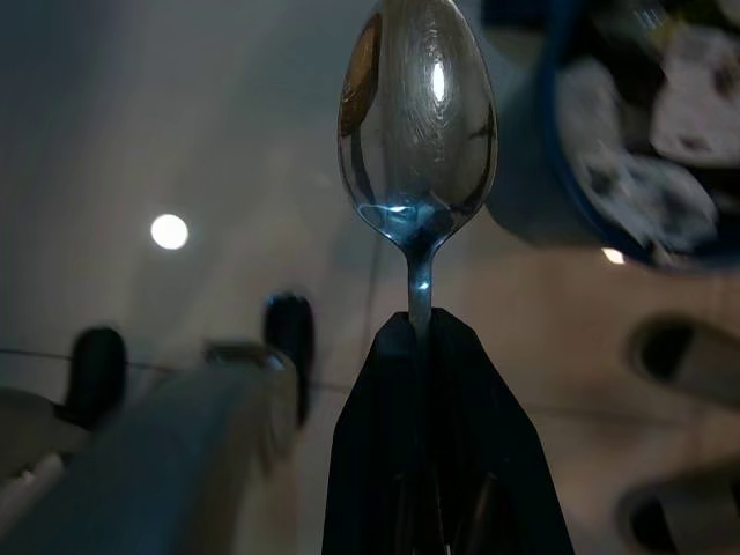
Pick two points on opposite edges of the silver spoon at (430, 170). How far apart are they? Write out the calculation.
True size ≈ 4.0 cm
Edge pixels: (340, 170), (494, 170)
Size in pixels = 494 − 340 = 154 px
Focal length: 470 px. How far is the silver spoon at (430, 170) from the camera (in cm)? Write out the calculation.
Distance from the camera = focal length × true size ÷ size in pixels = 470 × 4.0 ÷ 154 = 12.2 cm
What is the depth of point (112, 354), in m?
0.627
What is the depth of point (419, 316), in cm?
10.5
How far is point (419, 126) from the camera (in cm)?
11.5
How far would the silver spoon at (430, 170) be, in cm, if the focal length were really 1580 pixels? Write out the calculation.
Distance from the camera = focal length × true size ÷ size in pixels = 1580 × 4.0 ÷ 154 = 41.0 cm
